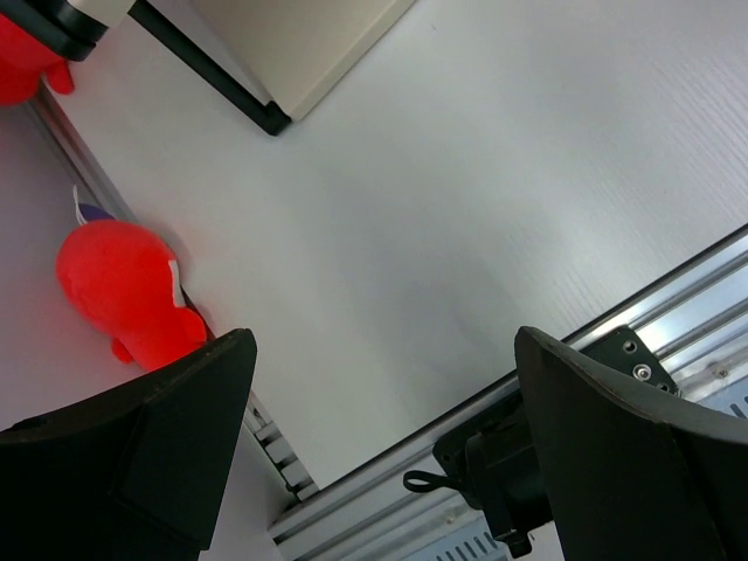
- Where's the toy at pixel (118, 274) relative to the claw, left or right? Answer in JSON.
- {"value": "left"}
